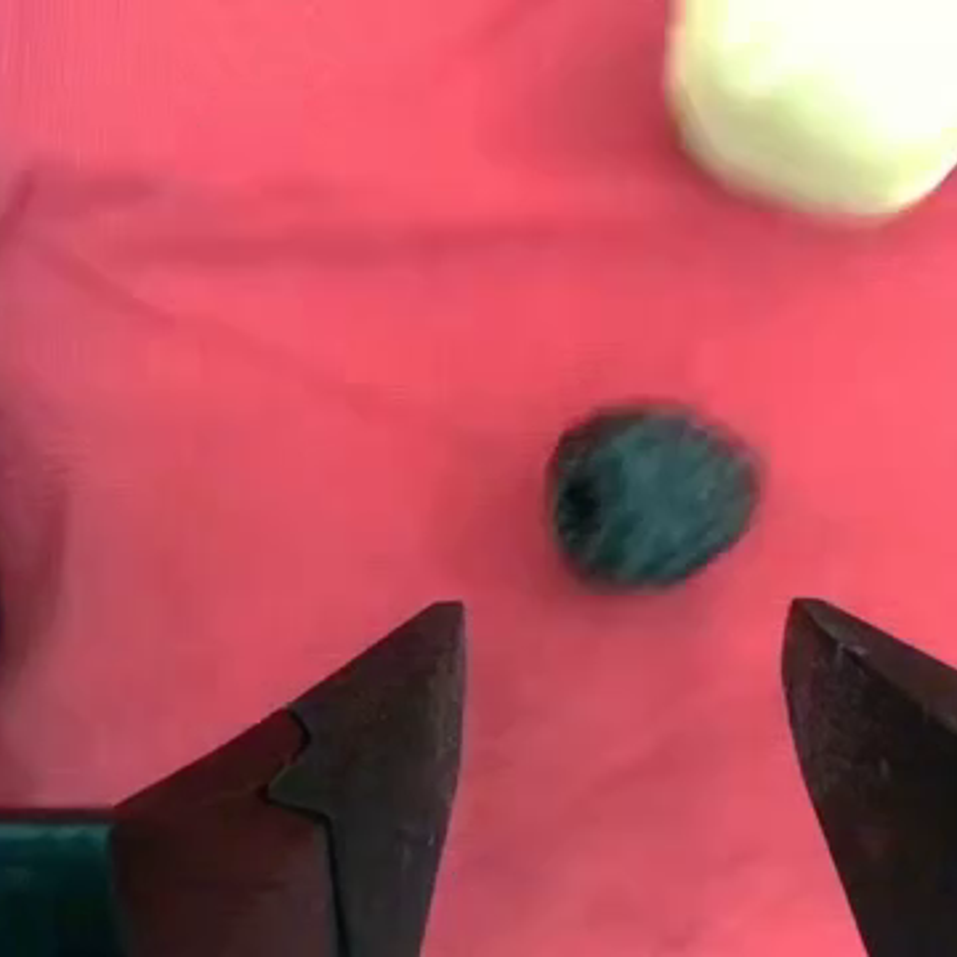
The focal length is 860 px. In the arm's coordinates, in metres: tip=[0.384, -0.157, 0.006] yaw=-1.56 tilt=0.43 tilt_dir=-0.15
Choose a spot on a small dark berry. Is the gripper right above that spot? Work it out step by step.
Small dark berry: at (655, 474)
Going straight down, the gripper lands at: (590, 631)
Offset right in the picture: about 0.006 m
Offset up in the picture: about 0.021 m
Picture right, in the arm's axes = (cos(yaw), sin(yaw)) = (cos(-1.56), sin(-1.56)) = (0.011, -1.000)
Picture up, in the arm's axes = (-sin(yaw), cos(yaw)) = (1.000, 0.011)
Move = offset right * picture right + offset up * picture up = 0.006 * (0.011, -1.000) + 0.021 * (1.000, 0.011) = (0.021, -0.006) m
Target = tip + move = (0.384, -0.157) + (0.021, -0.006) = (0.405, -0.163) m
Length of the move = sqrt(0.021^2 + (-0.006)^2) = 0.022 m
Lined up (within 0.02 m)? 0.022 >= 0.02, so no
